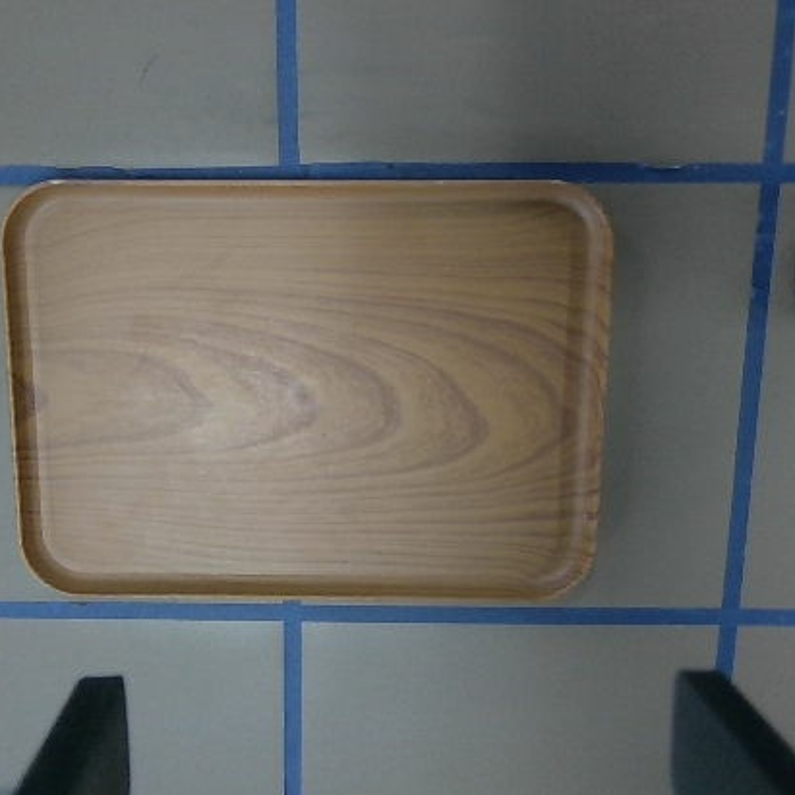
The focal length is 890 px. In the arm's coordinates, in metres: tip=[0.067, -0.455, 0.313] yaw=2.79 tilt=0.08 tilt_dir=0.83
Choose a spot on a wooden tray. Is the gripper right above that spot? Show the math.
Wooden tray: at (312, 389)
Spot straight below the gripper: (365, 376)
Error right in the image ≈ -0.028 m
Error up in the image ≈ -0.007 m
Image right, in the arm's axes = (cos(yaw), sin(yaw)) = (cos(2.79), sin(2.79)) = (-0.939, 0.344)
Image up, in the arm's axes = (-sin(yaw), cos(yaw)) = (-0.344, -0.939)
Move = error right × image right + error up × image up = -0.028 × (-0.939, 0.344) + (-0.007) × (-0.344, -0.939) = (0.029, -0.003) m
New position = tip + move = (0.067, -0.455) + (0.029, -0.003) = (0.096, -0.458) m
Distance to move = √(0.029² + (-0.003)²) = 0.029 m
Lined up (within 0.02 m)? 0.029 ≥ 0.02, so no
